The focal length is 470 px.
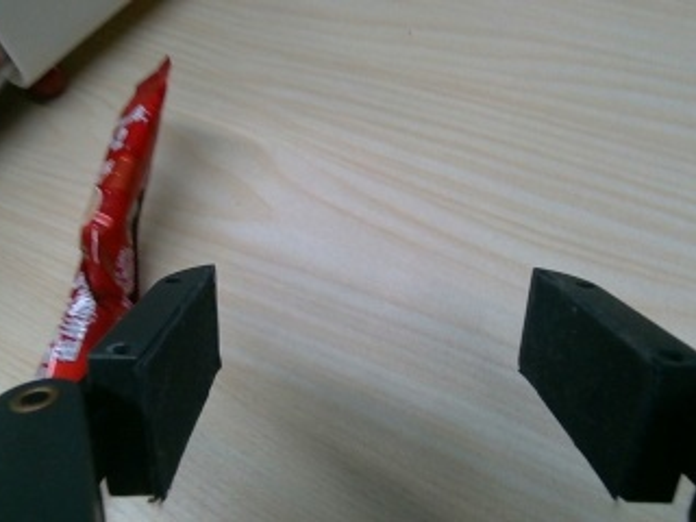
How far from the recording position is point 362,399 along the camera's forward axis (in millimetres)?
131

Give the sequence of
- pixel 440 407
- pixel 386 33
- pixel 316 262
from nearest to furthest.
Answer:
pixel 440 407 → pixel 316 262 → pixel 386 33

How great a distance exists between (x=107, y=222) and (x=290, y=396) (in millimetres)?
70

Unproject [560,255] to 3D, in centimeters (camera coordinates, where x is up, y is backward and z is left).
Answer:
(0.2, -15.5, -6.8)

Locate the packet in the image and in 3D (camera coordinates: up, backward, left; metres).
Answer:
[112,233], at (0.008, -0.129, 0.066)

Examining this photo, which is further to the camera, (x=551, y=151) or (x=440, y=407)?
(x=551, y=151)

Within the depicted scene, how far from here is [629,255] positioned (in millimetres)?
155

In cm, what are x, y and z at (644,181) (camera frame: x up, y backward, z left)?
(2.8, -17.0, -10.4)

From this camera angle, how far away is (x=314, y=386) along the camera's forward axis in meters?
0.132

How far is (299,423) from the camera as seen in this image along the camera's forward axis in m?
0.127

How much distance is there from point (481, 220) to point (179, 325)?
4.51 inches

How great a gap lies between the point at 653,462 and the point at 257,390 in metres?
0.093

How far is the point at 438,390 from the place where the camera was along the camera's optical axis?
0.434 ft

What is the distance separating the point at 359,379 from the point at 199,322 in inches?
2.43

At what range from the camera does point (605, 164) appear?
174 millimetres

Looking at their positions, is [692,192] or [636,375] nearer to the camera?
[636,375]

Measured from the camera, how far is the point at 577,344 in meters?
0.083

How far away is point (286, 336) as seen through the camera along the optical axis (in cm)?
14.0
